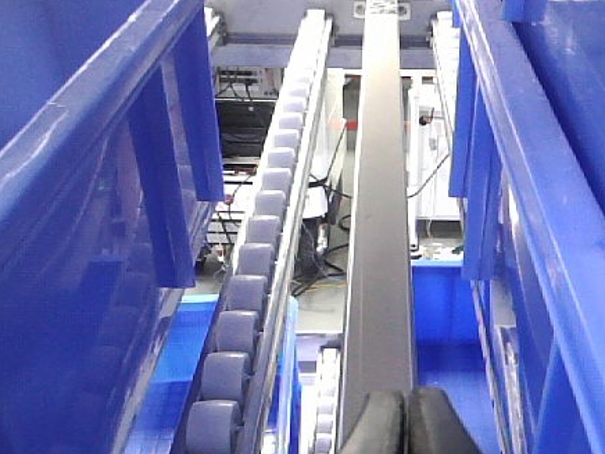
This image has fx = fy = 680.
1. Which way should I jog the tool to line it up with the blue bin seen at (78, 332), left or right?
left
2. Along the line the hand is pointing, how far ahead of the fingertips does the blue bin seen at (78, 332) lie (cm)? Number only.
14.2
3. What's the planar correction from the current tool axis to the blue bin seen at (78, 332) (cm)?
left 12.5, down 4.9
